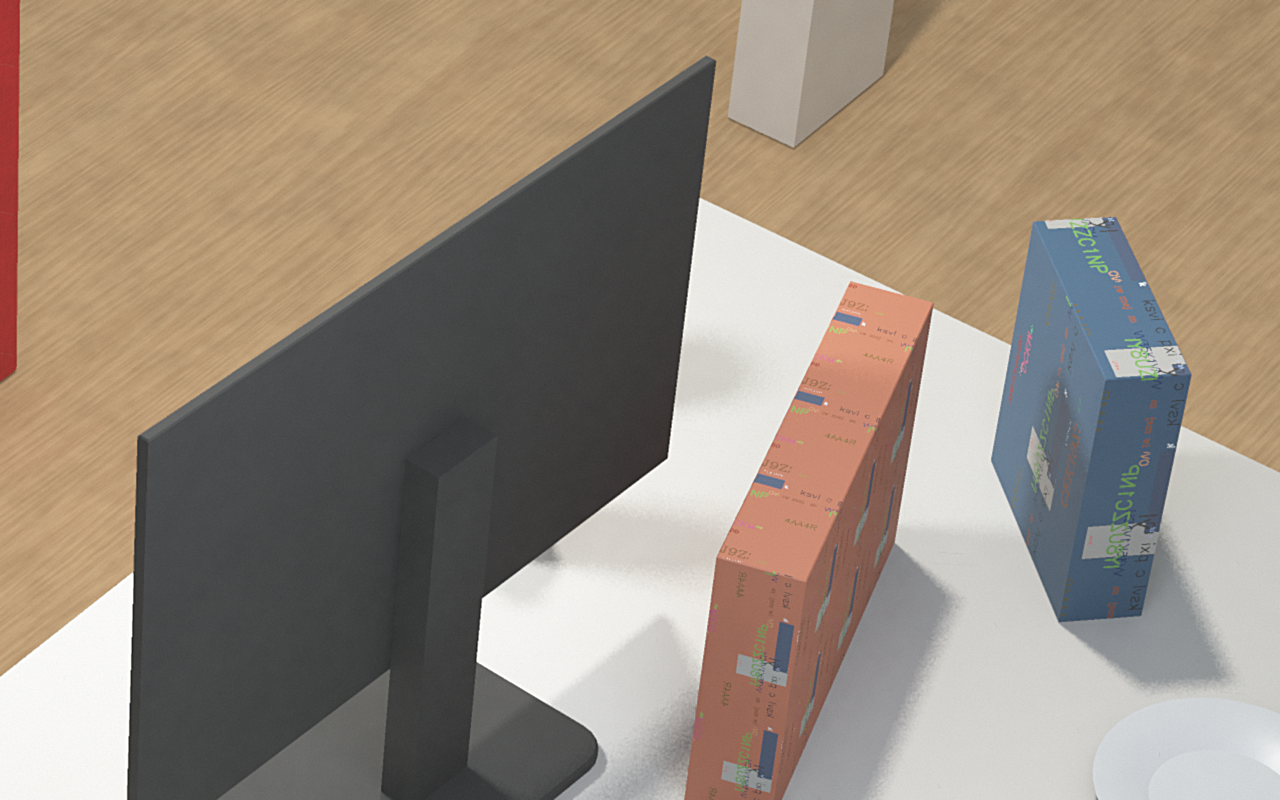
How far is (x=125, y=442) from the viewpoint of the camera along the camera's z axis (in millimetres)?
4332

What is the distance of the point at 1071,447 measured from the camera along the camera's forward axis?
3079 millimetres

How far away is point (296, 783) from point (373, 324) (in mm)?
394

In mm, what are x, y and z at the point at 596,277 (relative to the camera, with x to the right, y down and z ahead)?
(-27, -75, 2858)

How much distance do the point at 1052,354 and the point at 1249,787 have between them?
318mm

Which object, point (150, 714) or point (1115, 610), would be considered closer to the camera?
point (150, 714)

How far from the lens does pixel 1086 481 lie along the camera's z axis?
3054 mm

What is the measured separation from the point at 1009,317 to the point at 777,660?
5.830ft

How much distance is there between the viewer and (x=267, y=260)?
4.57 metres

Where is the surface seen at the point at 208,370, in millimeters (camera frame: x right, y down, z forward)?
(-408, -28, 4426)

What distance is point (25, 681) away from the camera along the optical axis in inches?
117.90

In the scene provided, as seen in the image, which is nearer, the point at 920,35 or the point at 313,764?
the point at 313,764

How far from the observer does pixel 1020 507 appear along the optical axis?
3198mm

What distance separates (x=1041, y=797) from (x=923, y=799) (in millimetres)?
77

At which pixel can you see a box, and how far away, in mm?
[807, 548], 2847 mm

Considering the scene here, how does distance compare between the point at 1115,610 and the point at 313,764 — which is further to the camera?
the point at 1115,610

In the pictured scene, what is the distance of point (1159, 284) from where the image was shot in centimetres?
467.0

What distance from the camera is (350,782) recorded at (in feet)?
9.63
